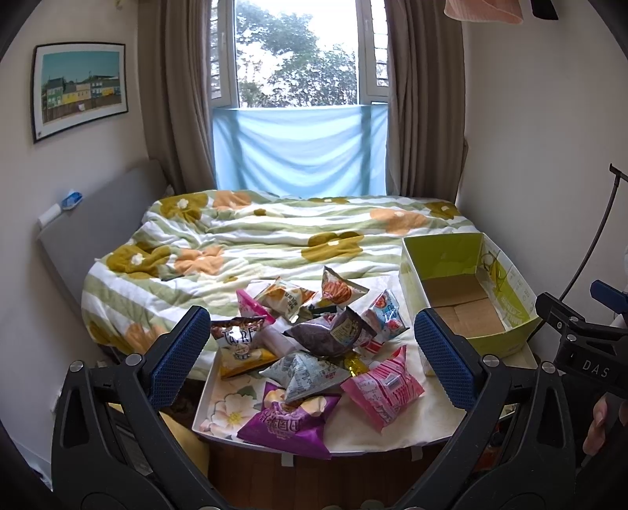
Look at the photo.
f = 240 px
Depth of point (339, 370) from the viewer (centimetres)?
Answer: 35.4
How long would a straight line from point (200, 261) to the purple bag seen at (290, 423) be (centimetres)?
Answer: 92.9
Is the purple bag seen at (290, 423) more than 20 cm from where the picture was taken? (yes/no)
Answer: yes
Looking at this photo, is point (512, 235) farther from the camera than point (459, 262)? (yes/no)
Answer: yes
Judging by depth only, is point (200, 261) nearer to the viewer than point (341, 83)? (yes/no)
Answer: yes
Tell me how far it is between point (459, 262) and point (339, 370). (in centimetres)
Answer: 44.9
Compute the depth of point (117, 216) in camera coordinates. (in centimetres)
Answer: 99.2
